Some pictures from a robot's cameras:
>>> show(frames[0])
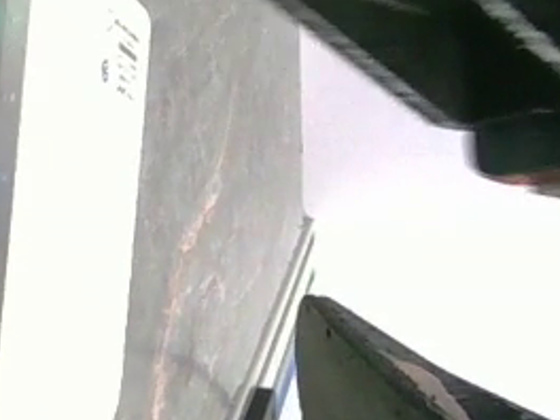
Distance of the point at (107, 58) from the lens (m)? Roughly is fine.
0.19 m
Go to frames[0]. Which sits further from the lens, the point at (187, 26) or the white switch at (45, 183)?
The point at (187, 26)
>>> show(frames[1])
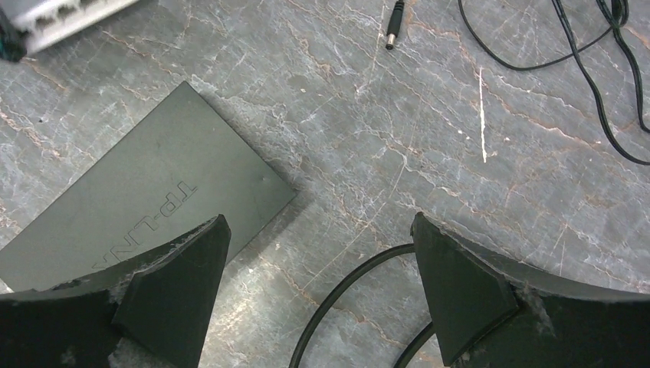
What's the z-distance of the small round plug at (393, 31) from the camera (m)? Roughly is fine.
0.23 m
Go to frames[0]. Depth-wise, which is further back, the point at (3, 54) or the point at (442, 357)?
The point at (442, 357)
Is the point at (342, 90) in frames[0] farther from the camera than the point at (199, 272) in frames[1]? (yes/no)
Yes
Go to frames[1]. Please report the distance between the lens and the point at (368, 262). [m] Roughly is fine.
0.21 m
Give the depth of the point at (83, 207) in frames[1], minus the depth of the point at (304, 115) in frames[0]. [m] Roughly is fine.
-0.48 m
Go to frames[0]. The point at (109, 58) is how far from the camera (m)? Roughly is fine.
0.20 m
